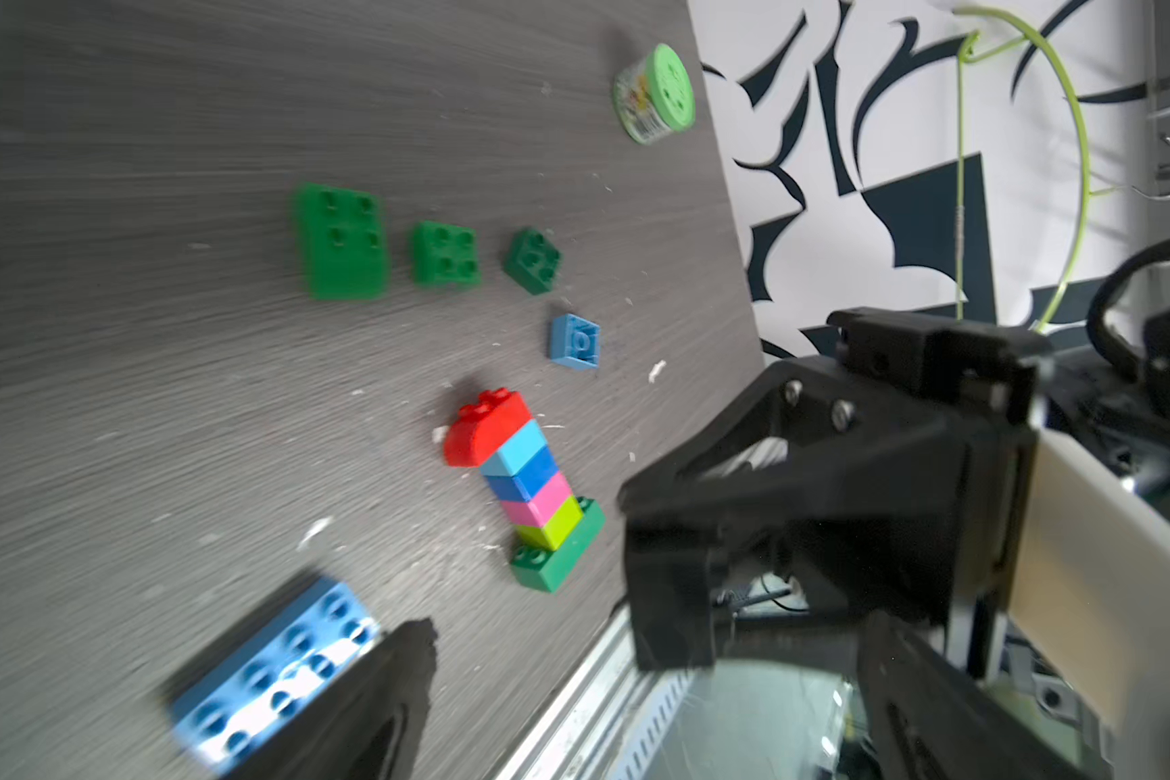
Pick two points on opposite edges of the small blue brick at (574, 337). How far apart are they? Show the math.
Physical span ≈ 3.8 cm
Opposite edges: (574, 367), (575, 315)
Apparent span = √((575 − 574)² + (367 − 315)²) = 52 px
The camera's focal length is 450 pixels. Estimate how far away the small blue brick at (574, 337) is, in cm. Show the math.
Depth = focal length × physical span ÷ apparent span = 450 × 3.8 ÷ 52 = 32.9 cm
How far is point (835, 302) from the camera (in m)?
0.68
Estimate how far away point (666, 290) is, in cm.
49.7
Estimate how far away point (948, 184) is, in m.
0.57
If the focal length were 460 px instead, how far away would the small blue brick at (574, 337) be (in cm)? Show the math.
Depth = focal length × physical span ÷ apparent span = 460 × 3.8 ÷ 52 = 33.6 cm
